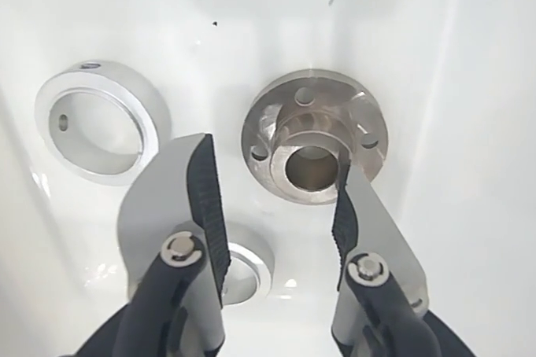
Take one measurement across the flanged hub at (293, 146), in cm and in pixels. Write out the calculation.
Physical size ≈ 5.4 cm
Edge pixels: (250, 171), (375, 101)
Apparent size = √((375 - 250)² + (171 - 101)²) = 143 px
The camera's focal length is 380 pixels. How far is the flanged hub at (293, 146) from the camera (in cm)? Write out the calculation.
Distance = focal length × physical size / apparent size = 380 × 5.4 / 143 = 14.3 cm
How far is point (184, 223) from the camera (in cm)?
10.1
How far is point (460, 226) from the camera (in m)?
0.17
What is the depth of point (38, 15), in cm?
13.4
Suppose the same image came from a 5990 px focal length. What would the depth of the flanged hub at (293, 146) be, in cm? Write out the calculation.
Distance = focal length × physical size / apparent size = 5990 × 5.4 / 143 = 226.2 cm
